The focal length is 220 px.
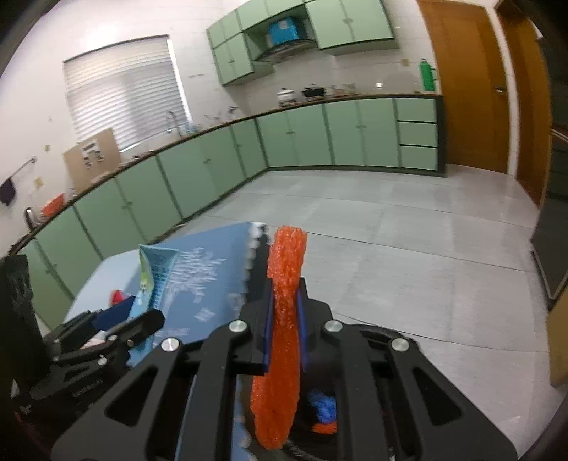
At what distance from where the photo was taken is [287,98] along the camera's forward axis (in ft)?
7.282

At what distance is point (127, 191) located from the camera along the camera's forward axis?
1413 mm

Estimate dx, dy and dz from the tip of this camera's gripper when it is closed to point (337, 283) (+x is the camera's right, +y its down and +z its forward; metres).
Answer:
(0.234, 0.196, 0.825)

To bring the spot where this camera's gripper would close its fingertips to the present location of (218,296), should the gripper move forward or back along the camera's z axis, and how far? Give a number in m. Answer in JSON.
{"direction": "forward", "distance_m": 0.208}

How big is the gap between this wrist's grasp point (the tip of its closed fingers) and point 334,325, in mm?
54

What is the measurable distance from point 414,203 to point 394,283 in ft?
2.584

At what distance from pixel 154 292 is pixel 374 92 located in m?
2.597

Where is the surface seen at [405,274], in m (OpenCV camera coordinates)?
(0.545, 0.194, 0.875)

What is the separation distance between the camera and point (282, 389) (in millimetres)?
92

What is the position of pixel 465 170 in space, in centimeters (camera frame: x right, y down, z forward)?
(187.0, -64.6, 161.1)

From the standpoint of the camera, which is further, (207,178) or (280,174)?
(280,174)

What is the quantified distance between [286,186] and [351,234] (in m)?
1.089

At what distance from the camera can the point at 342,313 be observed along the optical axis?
0.810 meters

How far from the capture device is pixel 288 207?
171.6cm

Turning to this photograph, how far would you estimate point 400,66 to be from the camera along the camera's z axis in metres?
1.541

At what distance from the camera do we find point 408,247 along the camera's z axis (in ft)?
3.325

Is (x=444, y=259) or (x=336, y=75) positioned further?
(x=336, y=75)

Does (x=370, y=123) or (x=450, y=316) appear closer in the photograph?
(x=450, y=316)

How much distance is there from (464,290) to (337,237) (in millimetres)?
772

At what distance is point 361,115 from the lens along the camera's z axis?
1717mm

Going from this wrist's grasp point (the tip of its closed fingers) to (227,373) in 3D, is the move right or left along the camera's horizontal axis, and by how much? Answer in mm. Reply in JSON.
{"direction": "left", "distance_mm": 19}

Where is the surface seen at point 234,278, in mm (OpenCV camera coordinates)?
(-94, 85, 387)

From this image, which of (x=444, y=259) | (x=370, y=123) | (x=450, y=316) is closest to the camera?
(x=450, y=316)

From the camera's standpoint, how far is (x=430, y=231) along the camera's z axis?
1.058 meters

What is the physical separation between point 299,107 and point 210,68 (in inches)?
58.54

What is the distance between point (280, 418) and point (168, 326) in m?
0.292

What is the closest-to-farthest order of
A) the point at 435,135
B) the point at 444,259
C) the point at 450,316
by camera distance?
the point at 450,316 < the point at 444,259 < the point at 435,135
